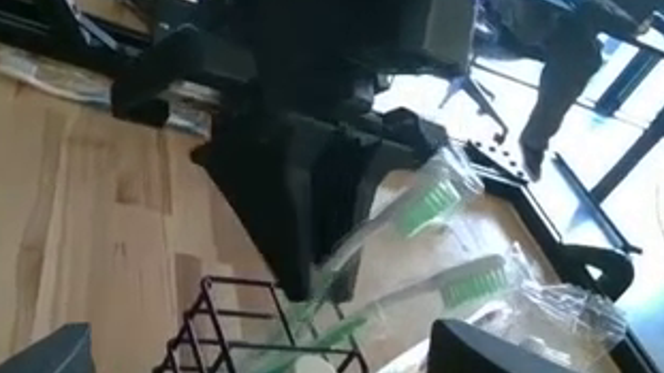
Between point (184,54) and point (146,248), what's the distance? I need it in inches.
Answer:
approx 9.7 inches
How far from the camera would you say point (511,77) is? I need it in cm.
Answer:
It's roughly 349.3 centimeters from the lens.
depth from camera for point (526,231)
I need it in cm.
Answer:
It's 78.1 centimeters away.
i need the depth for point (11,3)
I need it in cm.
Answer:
It's 60.1 centimeters away.
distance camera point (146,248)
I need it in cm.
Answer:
Its depth is about 46.1 centimeters.
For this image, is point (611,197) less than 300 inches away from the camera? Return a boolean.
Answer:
true
